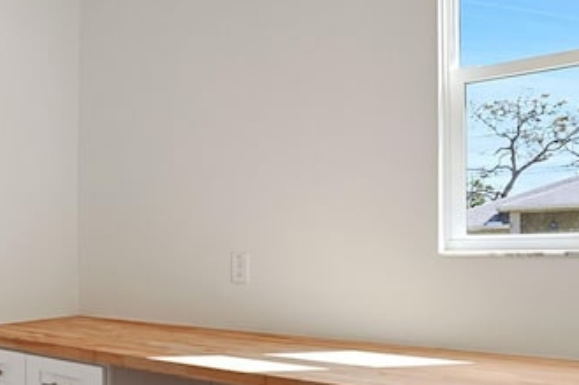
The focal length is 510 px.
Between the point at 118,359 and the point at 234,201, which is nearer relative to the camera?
the point at 118,359

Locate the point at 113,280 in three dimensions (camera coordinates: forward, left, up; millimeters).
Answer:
(2285, 831, -413)

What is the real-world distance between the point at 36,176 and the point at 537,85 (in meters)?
1.97

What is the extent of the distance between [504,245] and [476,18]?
0.78m

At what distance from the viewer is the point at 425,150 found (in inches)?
71.3

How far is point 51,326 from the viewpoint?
6.46 ft

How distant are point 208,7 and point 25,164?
3.43ft

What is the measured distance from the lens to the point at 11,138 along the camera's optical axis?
2100mm

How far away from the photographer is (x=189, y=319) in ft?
6.90

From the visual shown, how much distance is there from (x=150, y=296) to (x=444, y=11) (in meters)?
1.57

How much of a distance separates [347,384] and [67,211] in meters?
1.71

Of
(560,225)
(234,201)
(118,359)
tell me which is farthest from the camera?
(234,201)

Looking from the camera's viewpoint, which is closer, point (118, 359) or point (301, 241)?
point (118, 359)

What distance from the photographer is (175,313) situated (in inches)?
84.0

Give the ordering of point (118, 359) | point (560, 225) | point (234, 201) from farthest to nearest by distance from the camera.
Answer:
point (234, 201)
point (560, 225)
point (118, 359)

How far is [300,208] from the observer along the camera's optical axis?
1.96 metres

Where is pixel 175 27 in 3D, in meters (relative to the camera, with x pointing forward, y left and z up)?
(2.27, 0.51, 0.72)

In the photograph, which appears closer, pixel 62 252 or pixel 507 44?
pixel 507 44

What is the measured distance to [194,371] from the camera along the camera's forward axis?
134cm

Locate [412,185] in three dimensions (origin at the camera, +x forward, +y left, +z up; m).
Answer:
(1.82, -0.39, 0.02)

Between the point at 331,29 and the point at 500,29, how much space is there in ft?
1.79

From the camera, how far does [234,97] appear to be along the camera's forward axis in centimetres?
212

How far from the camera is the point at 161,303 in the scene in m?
2.16
